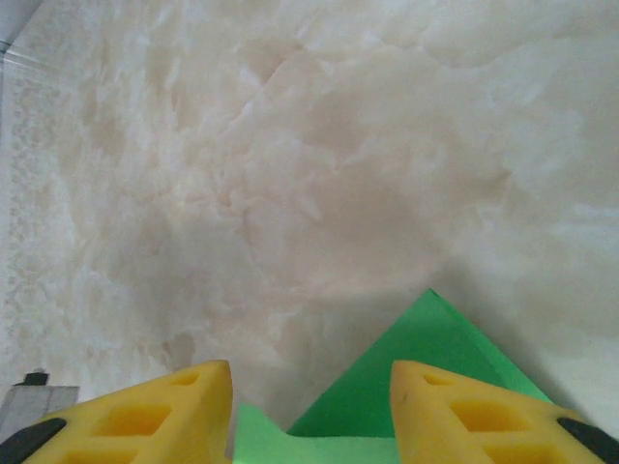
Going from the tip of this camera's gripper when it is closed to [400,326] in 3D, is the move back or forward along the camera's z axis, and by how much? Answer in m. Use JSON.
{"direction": "forward", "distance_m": 0.061}

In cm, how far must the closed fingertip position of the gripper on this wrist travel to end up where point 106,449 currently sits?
4.8

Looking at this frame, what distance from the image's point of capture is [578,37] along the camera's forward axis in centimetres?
12.6

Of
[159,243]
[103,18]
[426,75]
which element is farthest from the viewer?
[103,18]

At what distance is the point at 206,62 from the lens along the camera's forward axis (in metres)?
0.259

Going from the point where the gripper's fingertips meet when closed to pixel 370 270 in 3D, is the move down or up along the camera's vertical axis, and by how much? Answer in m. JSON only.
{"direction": "up", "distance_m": 0.020}

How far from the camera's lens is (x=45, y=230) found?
1.457ft

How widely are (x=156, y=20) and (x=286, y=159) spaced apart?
203mm

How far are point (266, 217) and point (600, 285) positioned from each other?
0.152 meters

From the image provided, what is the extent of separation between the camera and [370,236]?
0.561ft

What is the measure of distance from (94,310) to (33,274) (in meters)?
0.186

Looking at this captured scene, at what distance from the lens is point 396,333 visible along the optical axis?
0.508 ft

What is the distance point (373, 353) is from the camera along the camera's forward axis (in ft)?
0.521

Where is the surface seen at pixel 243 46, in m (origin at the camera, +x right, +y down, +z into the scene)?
(-0.041, -0.118, 0.235)

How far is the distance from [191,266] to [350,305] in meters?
0.128

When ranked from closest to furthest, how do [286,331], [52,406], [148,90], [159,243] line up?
[52,406] → [286,331] → [159,243] → [148,90]

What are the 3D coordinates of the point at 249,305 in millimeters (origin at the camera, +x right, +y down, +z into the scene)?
(-35, 40, 218)

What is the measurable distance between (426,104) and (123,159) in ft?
0.889

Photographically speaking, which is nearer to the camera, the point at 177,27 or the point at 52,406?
the point at 52,406

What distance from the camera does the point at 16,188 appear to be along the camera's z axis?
0.534 meters

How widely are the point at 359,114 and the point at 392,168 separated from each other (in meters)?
0.033

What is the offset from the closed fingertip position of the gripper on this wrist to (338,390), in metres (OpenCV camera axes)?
(0.012, 0.032, 0.073)

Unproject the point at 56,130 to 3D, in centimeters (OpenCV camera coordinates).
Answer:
(-29.8, -12.4, 44.4)

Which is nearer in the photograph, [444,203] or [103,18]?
[444,203]

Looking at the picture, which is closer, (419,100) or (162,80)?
(419,100)

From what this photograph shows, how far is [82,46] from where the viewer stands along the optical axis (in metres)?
0.406

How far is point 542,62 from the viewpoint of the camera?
0.433ft
